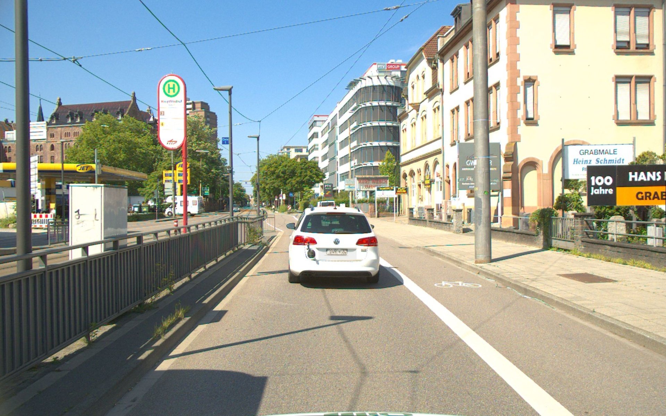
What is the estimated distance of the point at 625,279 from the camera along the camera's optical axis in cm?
999

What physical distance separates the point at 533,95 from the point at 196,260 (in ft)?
73.2

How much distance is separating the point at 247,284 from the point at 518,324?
5.23 meters

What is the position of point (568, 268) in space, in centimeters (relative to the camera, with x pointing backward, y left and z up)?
(-1166, -479, -128)

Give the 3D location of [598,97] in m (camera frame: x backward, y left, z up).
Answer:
(-28.34, -13.15, 5.15)

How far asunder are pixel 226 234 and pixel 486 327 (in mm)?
8744

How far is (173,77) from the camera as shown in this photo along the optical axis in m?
10.8

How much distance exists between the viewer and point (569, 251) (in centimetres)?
1482

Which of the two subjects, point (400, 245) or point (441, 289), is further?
point (400, 245)

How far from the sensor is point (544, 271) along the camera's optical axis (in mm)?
11373

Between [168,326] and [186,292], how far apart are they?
2259mm

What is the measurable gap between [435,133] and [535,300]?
33.9 meters

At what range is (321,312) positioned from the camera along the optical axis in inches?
307

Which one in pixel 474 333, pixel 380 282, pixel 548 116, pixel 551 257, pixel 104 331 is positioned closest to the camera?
pixel 104 331

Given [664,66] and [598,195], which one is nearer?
[598,195]

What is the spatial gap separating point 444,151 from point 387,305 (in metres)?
32.0

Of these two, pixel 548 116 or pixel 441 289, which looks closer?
pixel 441 289

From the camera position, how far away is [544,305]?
8.47m

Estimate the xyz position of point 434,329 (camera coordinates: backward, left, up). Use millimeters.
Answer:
(-6794, -1170, -1444)

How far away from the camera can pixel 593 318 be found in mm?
7496

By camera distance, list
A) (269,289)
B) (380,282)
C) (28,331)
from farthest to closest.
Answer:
(380,282)
(269,289)
(28,331)

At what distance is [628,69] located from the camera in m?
28.5

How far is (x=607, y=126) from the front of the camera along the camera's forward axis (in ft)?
93.1
